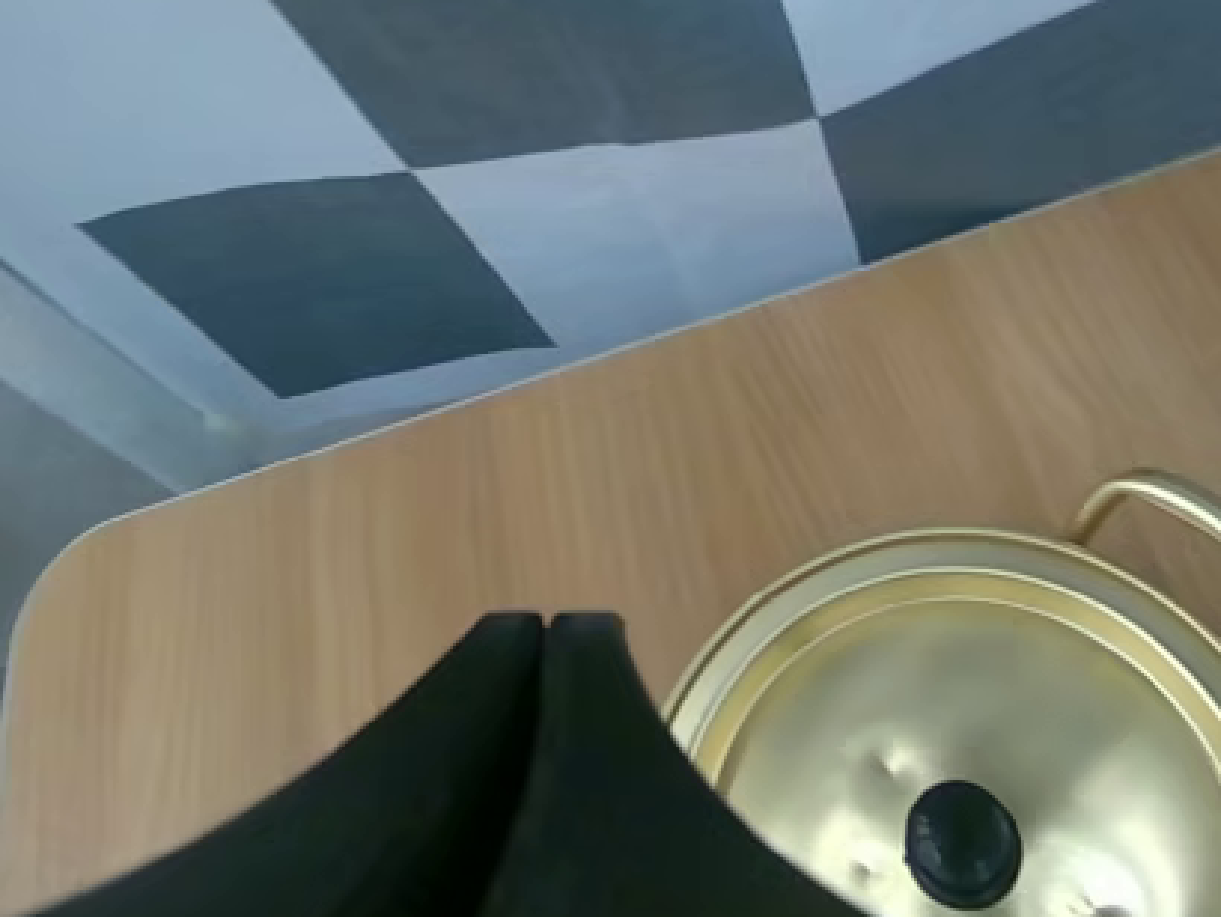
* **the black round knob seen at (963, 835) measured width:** 3cm
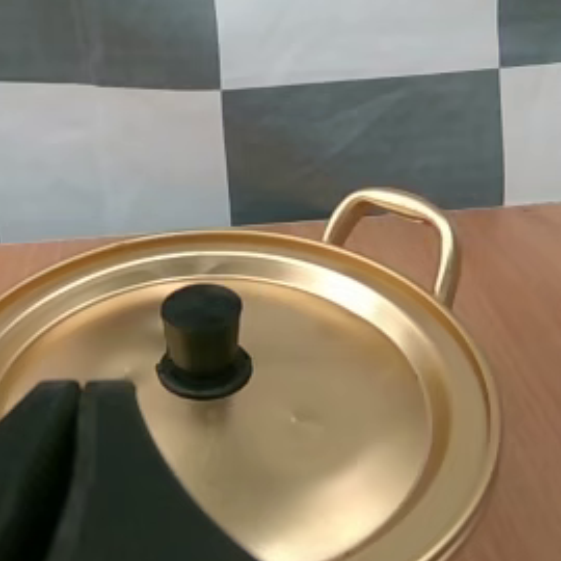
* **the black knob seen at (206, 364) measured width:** 2cm
